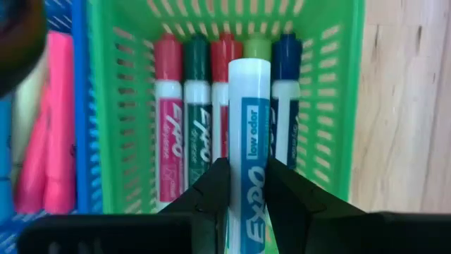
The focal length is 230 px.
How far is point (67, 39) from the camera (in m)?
0.124
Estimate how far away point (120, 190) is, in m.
0.121
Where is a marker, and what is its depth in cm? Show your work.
Pixel: (196, 49)
Edges: (184, 111), (210, 111)
Span in pixels = 210 - 184 = 26 px
True span ≈ 1.6 cm
Distance from the camera = focal length * true span / span in pixels = 230 * 1.6 / 26 = 14.2 cm
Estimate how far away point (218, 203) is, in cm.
6.3
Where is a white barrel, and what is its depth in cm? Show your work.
Pixel: (249, 70)
Edges: (229, 156), (267, 156)
Span in pixels = 267 - 229 = 38 px
True span ≈ 1.5 cm
Distance from the camera = focal length * true span / span in pixels = 230 * 1.5 / 38 = 9.1 cm
